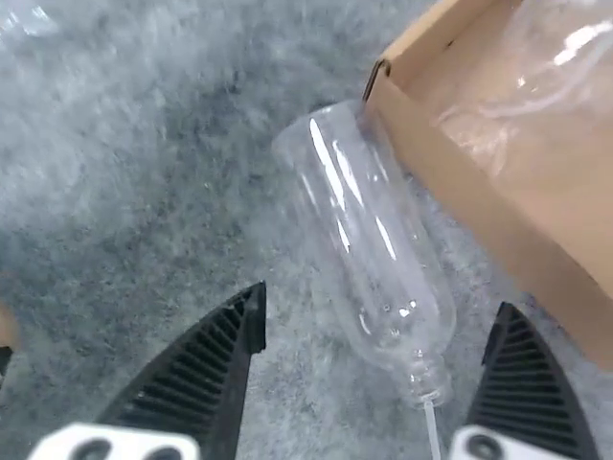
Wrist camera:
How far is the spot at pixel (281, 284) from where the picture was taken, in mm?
Approx. 186 mm.

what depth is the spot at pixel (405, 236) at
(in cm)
Approx. 18.5 cm.

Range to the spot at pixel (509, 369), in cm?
Approx. 9.5 cm.

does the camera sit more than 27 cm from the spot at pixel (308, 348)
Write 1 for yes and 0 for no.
0

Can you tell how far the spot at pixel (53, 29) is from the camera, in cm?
Approx. 20.4 cm.

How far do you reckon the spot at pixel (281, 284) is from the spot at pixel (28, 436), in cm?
Approx. 12.0 cm.

